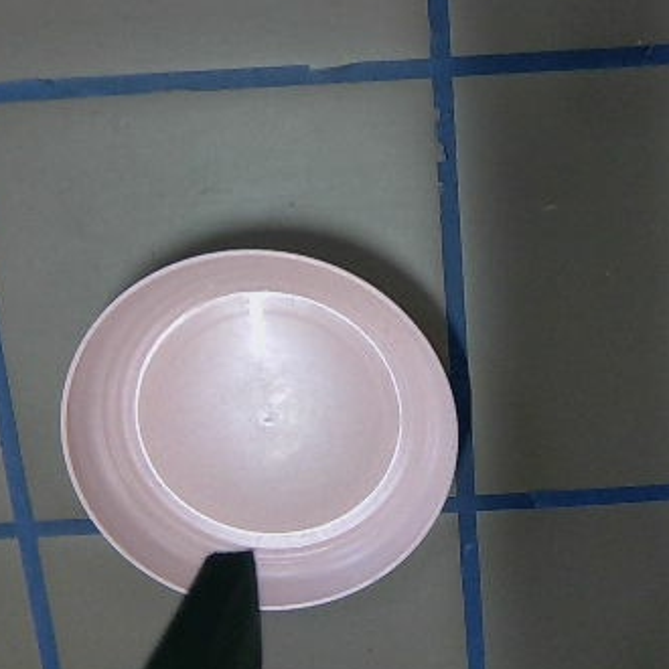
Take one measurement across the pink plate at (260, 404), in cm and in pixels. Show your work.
Real span: about 19.0 cm
Edge pixels: (65, 386), (452, 467)
Apparent span = sqrt((452 - 65)^2 + (467 - 386)^2) = 395 px
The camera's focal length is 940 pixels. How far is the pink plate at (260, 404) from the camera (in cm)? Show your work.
Depth = focal length * real span / apparent span = 940 * 19.0 / 395 = 45.2 cm
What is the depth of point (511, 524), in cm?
48.6
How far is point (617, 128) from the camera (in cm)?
42.4
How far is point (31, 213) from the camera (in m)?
0.427
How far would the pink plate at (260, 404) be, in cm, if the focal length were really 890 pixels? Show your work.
Depth = focal length * real span / apparent span = 890 * 19.0 / 395 = 42.8 cm
